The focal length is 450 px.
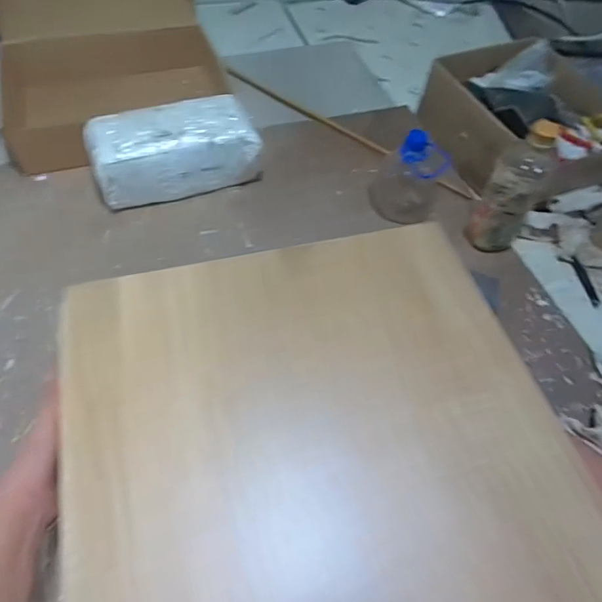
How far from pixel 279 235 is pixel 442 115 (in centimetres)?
38.5

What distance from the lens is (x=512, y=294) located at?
0.65 meters

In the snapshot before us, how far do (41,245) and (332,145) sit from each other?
510 millimetres

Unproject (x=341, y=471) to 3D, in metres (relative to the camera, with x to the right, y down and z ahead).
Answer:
(0.032, 0.133, 0.352)

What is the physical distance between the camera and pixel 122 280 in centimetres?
44.1

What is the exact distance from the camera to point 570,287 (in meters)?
0.70

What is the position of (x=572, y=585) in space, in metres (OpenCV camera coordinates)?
(0.191, 0.200, 0.317)

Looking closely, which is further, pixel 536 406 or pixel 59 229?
pixel 59 229

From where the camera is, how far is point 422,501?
347mm

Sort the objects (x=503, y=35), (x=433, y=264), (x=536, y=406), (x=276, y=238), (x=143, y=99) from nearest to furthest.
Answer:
(x=536, y=406) < (x=433, y=264) < (x=276, y=238) < (x=143, y=99) < (x=503, y=35)

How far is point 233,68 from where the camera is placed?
1024mm

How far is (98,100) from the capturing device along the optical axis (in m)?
0.86

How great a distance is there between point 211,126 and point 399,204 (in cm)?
31.7

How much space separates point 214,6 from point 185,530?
4.110ft

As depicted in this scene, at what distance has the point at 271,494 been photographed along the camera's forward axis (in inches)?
13.36

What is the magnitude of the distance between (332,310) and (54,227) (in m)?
0.47

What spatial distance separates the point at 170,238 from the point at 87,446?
0.40 m

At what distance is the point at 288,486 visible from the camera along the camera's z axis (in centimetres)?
34.3

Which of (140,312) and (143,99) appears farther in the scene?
(143,99)

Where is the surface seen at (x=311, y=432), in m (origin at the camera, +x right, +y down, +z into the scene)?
(0.008, 0.109, 0.373)

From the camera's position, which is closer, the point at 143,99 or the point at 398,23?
the point at 143,99

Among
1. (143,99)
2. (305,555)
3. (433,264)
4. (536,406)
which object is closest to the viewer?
(305,555)

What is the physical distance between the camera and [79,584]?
0.988 feet
